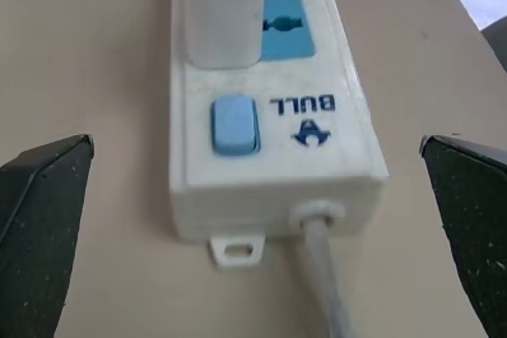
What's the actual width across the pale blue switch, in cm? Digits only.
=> 1.2
